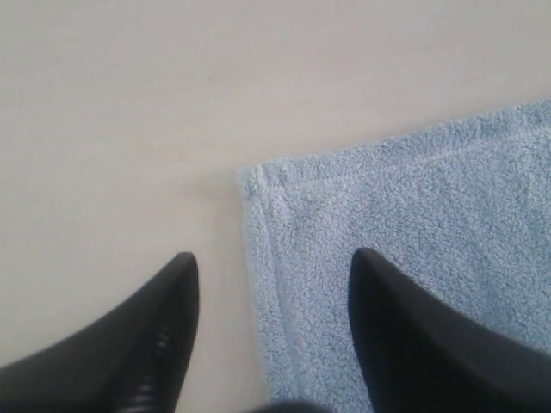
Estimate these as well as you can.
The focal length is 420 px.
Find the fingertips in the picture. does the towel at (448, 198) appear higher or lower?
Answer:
In the picture, the towel at (448, 198) appears higher than the fingertips.
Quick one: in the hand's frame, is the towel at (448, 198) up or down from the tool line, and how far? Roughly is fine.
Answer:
Shift 3 centimetres down.
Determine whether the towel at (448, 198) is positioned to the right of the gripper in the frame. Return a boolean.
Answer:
true
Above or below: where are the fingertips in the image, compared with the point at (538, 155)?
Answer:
In the image, the fingertips are below the point at (538, 155).
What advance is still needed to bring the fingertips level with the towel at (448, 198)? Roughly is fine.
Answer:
The towel at (448, 198): 14 centimetres.
